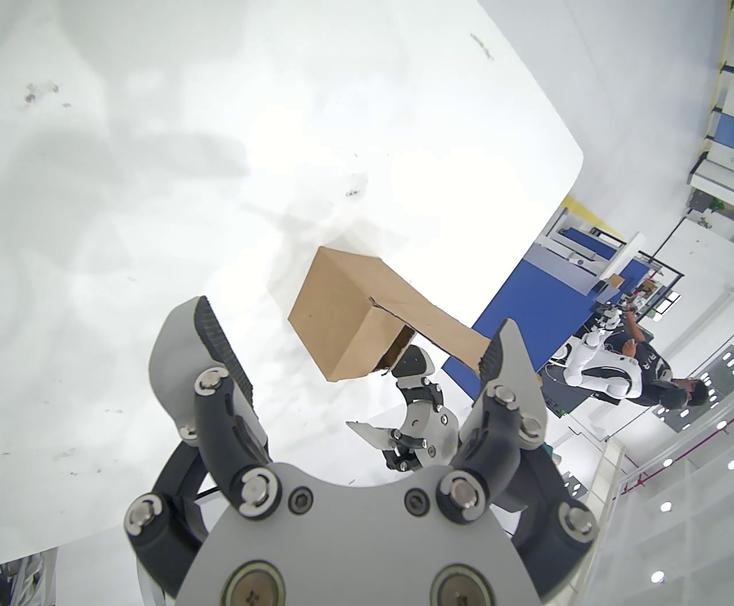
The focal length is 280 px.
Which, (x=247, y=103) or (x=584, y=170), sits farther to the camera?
(x=584, y=170)

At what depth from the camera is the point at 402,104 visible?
192 millimetres

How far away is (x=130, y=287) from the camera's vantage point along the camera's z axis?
0.167m

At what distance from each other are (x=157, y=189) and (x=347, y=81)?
0.422 feet

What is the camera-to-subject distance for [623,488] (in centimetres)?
535.8

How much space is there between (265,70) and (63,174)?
0.111m

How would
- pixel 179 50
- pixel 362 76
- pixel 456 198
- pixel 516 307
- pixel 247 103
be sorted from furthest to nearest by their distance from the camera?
1. pixel 516 307
2. pixel 456 198
3. pixel 362 76
4. pixel 247 103
5. pixel 179 50

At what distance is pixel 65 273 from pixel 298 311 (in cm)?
15.7

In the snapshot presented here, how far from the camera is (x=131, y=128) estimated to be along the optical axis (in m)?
0.122

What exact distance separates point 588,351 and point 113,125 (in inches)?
94.87

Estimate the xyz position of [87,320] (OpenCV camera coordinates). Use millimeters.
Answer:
(-170, 6, 163)

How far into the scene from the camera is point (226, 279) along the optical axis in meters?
0.202

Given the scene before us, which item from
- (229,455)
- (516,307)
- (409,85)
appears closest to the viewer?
(229,455)

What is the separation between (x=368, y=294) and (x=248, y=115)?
129mm

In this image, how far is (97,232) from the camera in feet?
0.458

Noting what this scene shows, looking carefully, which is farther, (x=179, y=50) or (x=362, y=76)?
(x=362, y=76)

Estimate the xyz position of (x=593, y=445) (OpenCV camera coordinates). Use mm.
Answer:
(5170, 2947, 5663)

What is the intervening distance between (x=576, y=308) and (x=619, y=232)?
417.4cm

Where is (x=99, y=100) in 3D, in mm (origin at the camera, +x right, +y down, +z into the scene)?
(-114, -93, 109)

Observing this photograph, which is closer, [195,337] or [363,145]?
[195,337]

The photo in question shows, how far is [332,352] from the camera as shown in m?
0.224

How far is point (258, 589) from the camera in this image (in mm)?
48

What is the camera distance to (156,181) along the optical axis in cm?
14.1
